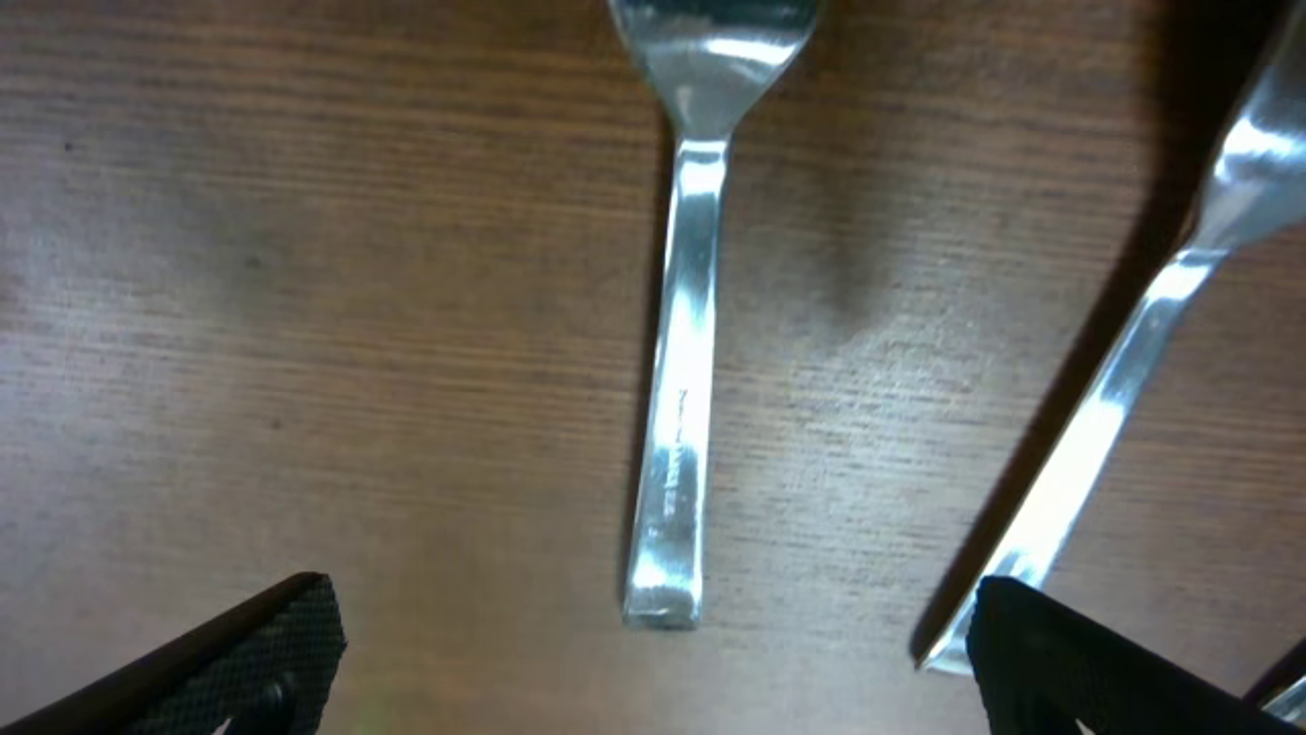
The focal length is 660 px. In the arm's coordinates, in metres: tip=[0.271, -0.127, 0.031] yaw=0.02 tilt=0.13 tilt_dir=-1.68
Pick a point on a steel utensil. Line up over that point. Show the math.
Steel utensil: at (1143, 368)
Going straight down, the gripper lands at: (651, 436)
Gap right in the picture ~ 0.086 m
Gap up in the picture ~ 0.018 m
Picture right, in the arm's axes = (cos(yaw), sin(yaw)) = (cos(0.02), sin(0.02)) = (1.000, 0.020)
Picture up, in the arm's axes = (-sin(yaw), cos(yaw)) = (-0.020, 1.000)
Move = gap right * picture right + gap up * picture up = 0.086 * (1.000, 0.020) + 0.018 * (-0.020, 1.000) = (0.086, 0.020) m
Goal = tip + move = (0.271, -0.127) + (0.086, 0.020) = (0.357, -0.107) m
Distance to move = sqrt(0.086**2 + 0.020**2) = 0.088 m
Lined up to begin with (within 0.02 m)? 0.088 >= 0.02, so no
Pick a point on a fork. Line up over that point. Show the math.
Fork: at (684, 368)
Going straight down, the gripper lands at: (651, 436)
Gap right in the picture ~ 0.006 m
Gap up in the picture ~ 0.016 m
Picture right, in the arm's axes = (cos(yaw), sin(yaw)) = (cos(0.02), sin(0.02)) = (1.000, 0.020)
Picture up, in the arm's axes = (-sin(yaw), cos(yaw)) = (-0.020, 1.000)
Move = gap right * picture right + gap up * picture up = 0.006 * (1.000, 0.020) + 0.016 * (-0.020, 1.000) = (0.006, 0.016) m
Goal = tip + move = (0.271, -0.127) + (0.006, 0.016) = (0.277, -0.111) m
Distance to move = sqrt(0.006**2 + 0.016**2) = 0.017 m
Lined up to begin with (within 0.02 m)? 0.017 < 0.02, so yes
